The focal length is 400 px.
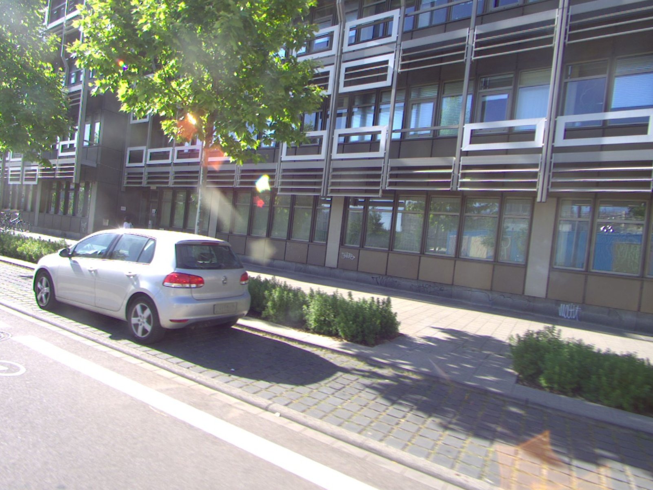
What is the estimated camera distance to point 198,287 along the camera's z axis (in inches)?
213

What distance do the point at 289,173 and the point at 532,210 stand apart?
966 centimetres

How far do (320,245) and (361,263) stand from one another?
2034 millimetres

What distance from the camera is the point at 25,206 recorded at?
2837cm

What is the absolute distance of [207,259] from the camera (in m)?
5.96

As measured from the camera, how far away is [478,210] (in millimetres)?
14177

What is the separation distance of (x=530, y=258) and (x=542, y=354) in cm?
815

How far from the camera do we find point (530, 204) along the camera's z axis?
13.3 metres

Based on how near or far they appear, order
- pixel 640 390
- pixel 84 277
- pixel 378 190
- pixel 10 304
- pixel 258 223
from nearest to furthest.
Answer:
pixel 640 390, pixel 84 277, pixel 10 304, pixel 378 190, pixel 258 223

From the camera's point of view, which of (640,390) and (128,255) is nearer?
(640,390)

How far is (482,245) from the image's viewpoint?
45.9 feet

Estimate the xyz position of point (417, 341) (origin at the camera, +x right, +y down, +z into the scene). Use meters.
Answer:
(1.63, 1.67, 7.26)

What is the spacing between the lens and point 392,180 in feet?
47.4

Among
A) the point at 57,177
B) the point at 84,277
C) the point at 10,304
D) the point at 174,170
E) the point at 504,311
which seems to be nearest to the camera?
the point at 84,277

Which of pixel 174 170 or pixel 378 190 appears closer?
pixel 378 190

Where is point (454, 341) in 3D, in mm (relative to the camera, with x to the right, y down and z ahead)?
(2415, 1762, 7724)

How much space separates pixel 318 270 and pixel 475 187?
6.94 metres

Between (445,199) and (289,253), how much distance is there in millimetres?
6969

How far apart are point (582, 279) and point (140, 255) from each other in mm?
11992

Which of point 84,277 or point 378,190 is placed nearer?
point 84,277

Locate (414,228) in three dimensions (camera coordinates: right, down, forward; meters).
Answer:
(3.33, -0.58, 15.38)

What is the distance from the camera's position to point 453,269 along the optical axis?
1410 cm

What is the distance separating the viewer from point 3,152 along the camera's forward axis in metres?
13.8
